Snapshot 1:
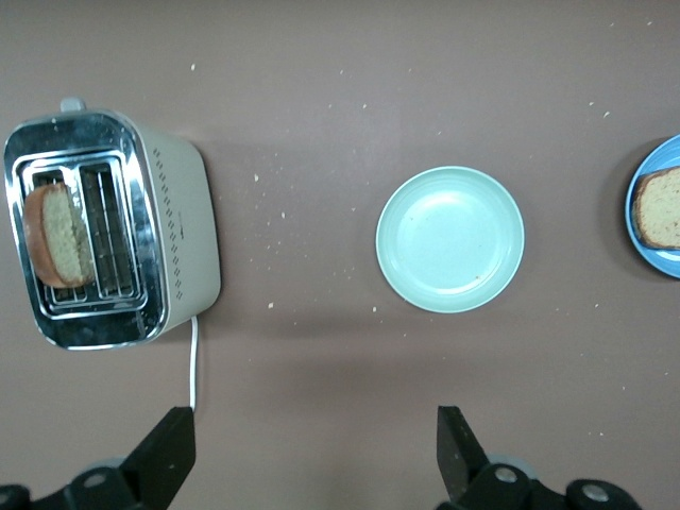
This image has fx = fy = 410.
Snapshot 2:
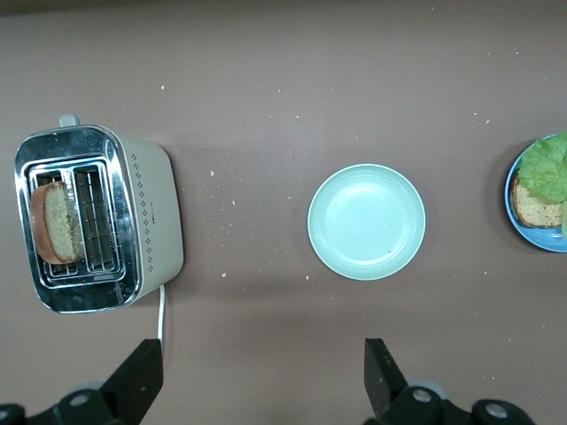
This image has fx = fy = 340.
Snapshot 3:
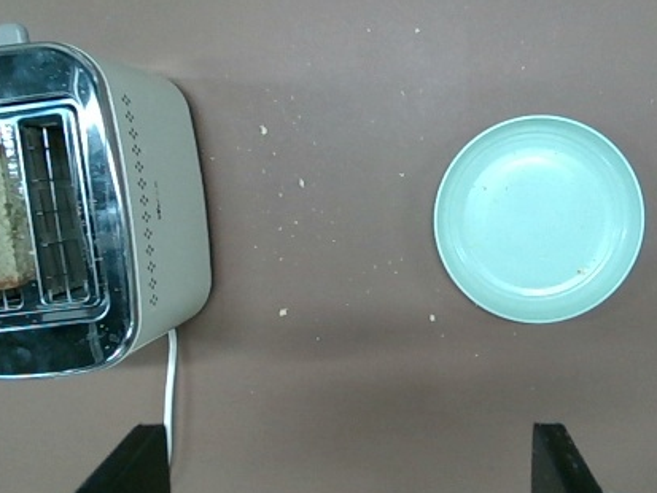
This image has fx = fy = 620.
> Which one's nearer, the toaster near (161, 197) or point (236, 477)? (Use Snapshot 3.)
the toaster near (161, 197)
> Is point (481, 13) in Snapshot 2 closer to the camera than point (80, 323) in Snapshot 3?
nope
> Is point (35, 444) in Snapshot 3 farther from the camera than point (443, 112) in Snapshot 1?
yep
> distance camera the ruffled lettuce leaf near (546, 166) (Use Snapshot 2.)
54.8 cm
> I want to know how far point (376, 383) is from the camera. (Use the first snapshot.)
60.7 cm
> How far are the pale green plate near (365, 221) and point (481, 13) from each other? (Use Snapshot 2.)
39.9 cm
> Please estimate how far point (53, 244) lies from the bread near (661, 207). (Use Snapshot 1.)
70.6 cm
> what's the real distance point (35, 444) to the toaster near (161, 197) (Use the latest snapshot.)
35.1 cm
